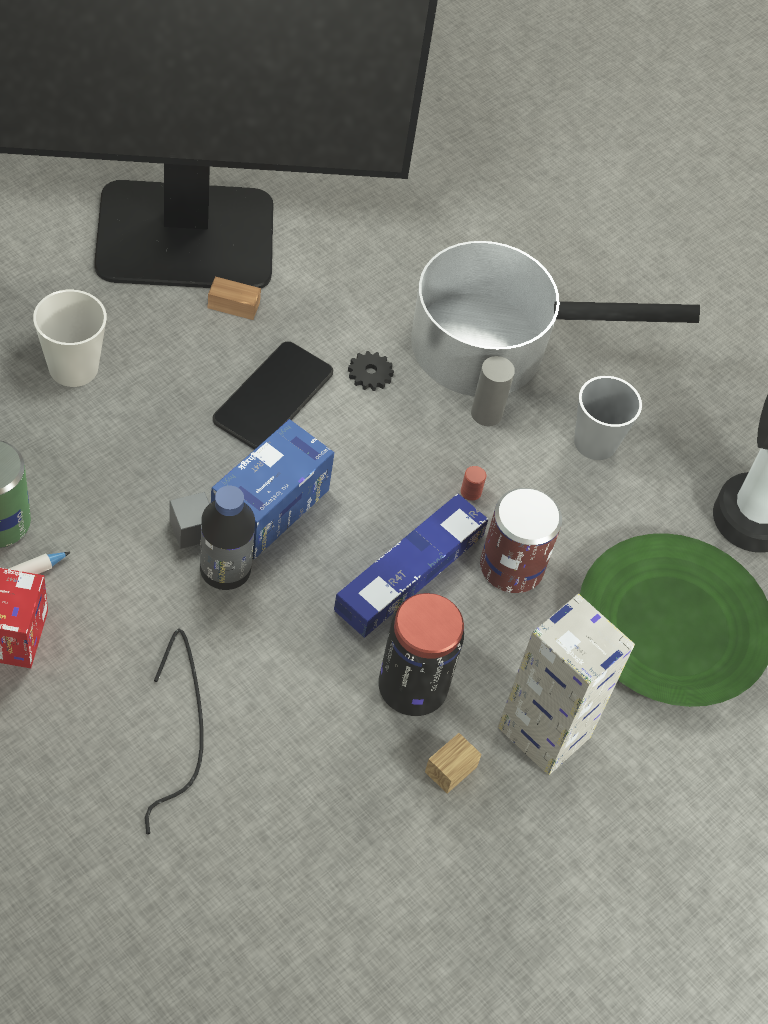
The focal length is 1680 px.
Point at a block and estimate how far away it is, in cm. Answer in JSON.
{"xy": [234, 298], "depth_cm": 204.8}
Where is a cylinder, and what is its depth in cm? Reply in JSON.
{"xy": [473, 483], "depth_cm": 192.6}
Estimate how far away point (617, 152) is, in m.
2.306
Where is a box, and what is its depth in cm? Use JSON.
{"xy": [564, 683], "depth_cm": 163.4}
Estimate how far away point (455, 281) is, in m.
2.102
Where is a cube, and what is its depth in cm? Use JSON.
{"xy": [188, 518], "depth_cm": 185.1}
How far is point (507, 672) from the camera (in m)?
1.834
